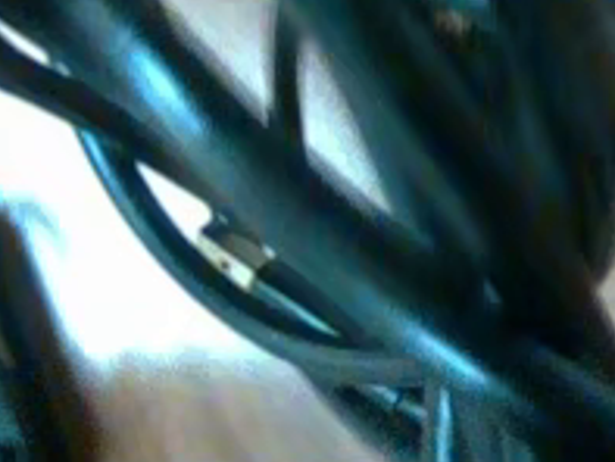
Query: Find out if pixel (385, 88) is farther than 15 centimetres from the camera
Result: Nope.
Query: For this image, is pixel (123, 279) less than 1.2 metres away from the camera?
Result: Yep.
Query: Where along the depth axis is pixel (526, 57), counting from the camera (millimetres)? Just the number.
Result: 81
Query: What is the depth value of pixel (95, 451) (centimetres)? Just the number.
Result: 47.8
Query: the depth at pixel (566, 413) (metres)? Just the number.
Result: 0.084
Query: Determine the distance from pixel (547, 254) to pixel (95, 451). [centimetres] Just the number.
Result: 41.8
